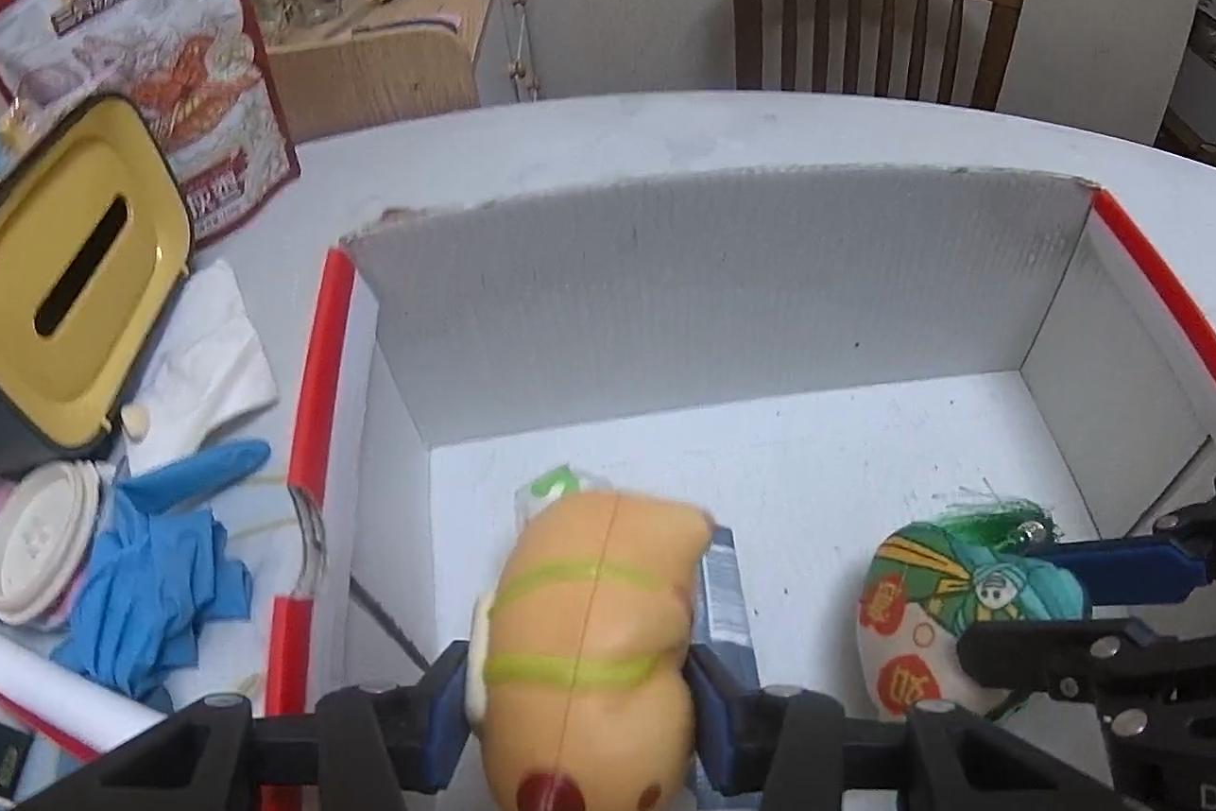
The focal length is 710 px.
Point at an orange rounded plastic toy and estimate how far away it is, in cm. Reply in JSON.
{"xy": [581, 715], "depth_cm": 12.1}
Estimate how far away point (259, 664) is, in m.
0.241
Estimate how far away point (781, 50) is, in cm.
85.9
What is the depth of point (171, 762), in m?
0.077
